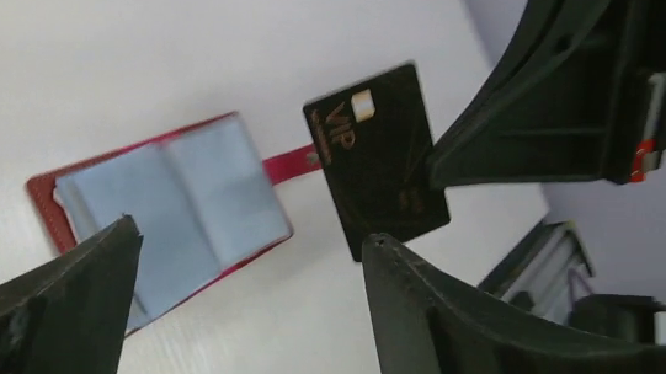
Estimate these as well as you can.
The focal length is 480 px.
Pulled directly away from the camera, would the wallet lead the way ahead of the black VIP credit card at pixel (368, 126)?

yes

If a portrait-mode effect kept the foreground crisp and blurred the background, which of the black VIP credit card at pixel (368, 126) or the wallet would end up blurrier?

the wallet

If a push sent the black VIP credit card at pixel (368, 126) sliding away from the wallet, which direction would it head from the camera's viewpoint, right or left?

right

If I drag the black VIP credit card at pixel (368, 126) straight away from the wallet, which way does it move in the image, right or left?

right

